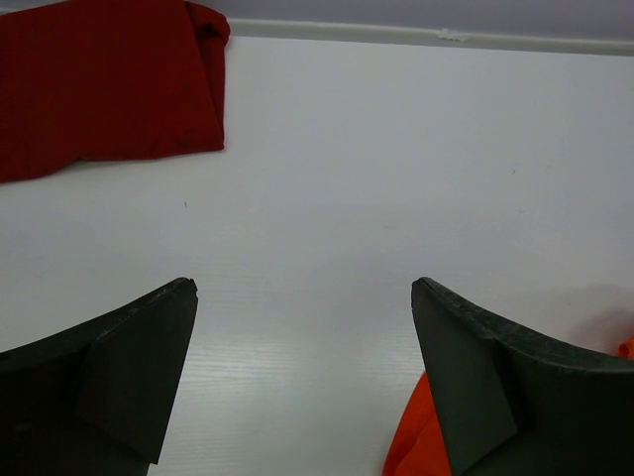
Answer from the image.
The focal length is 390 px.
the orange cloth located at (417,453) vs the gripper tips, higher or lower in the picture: lower
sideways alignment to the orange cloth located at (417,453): right 3.3 in
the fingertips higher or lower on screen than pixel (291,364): higher
